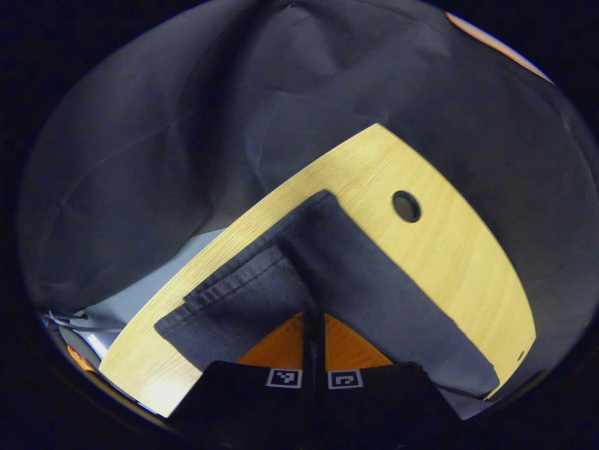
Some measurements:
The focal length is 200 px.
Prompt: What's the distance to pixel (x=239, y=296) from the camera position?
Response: about 16.8 centimeters

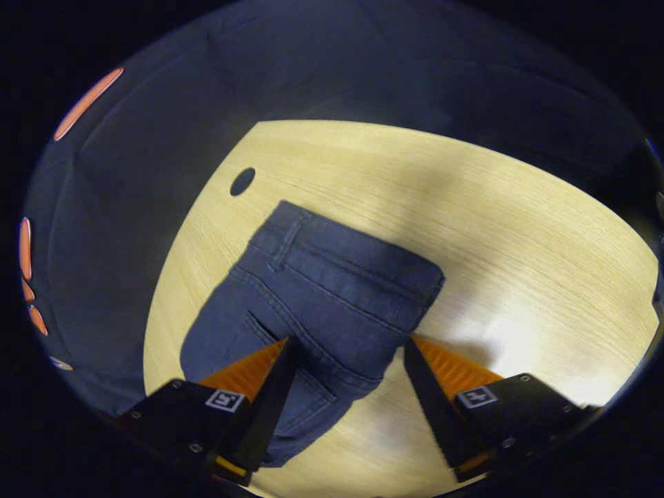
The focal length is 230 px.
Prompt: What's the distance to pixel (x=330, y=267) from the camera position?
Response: about 17.7 centimeters

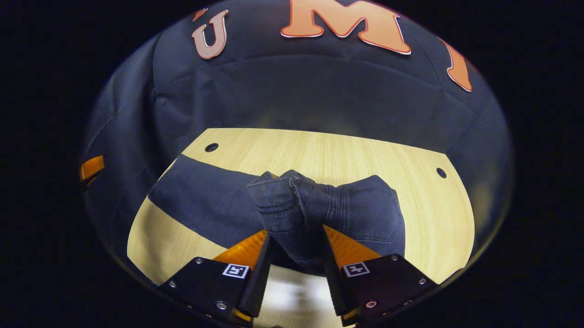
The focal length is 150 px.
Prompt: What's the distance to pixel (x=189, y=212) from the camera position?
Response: about 27.5 centimeters

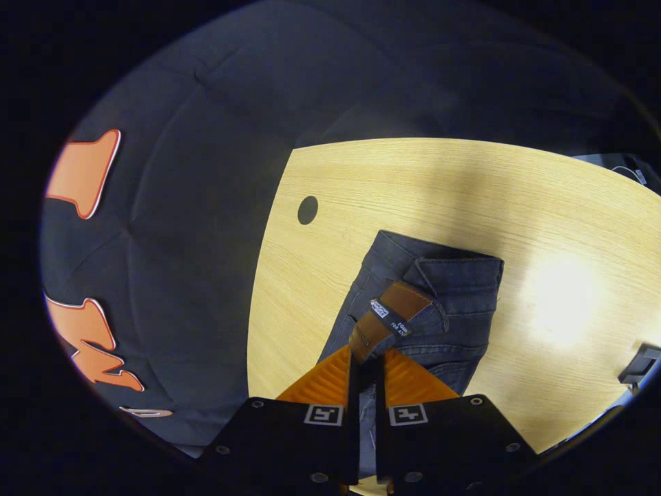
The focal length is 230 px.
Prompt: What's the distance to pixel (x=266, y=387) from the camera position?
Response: about 46.3 centimeters

